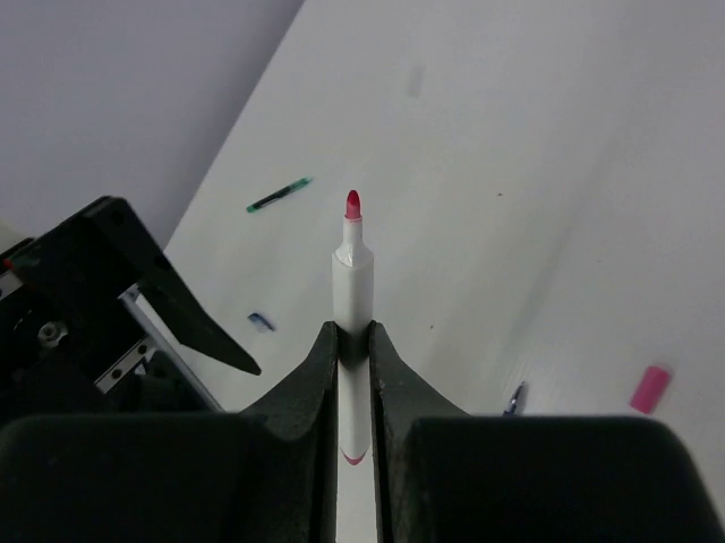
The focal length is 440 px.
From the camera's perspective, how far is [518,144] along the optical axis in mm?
416

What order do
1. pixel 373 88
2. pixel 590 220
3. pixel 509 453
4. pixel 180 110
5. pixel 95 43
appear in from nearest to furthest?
1. pixel 509 453
2. pixel 590 220
3. pixel 373 88
4. pixel 95 43
5. pixel 180 110

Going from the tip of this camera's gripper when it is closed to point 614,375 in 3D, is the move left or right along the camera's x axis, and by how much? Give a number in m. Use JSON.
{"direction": "right", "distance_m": 0.177}

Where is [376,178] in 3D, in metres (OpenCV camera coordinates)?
(0.018, -0.109, 0.512)

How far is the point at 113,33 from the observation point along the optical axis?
66.4cm

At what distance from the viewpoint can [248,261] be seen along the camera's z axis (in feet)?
1.985

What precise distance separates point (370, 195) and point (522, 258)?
200 millimetres

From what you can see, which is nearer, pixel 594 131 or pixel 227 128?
pixel 594 131

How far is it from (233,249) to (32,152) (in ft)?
1.099

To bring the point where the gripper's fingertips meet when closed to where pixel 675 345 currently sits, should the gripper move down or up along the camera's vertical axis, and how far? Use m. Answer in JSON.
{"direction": "down", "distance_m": 0.027}

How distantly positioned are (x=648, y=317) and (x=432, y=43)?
40.8 cm

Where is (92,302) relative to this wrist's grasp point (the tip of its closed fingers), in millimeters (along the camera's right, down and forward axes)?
(-146, -4, 93)

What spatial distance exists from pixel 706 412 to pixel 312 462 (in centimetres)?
31.6

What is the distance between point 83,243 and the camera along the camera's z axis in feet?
0.770

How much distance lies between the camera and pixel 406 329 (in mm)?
417

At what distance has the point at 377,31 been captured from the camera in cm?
61.8

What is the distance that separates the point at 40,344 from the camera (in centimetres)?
23.1

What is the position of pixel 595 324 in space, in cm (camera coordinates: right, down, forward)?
(17.2, 3.8, 32.2)

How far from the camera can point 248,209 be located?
2.111ft

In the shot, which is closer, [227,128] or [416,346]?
[416,346]

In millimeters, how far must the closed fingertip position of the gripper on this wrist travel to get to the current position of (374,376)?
50

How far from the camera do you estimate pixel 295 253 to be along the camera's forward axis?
1.810ft

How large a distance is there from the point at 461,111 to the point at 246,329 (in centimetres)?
36.1

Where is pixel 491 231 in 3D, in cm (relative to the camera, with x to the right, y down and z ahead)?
(11.8, -3.7, 40.0)

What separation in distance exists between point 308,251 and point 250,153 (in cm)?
26.0

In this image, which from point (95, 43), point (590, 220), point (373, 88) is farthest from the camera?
point (95, 43)

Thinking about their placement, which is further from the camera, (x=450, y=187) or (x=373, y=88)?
(x=373, y=88)
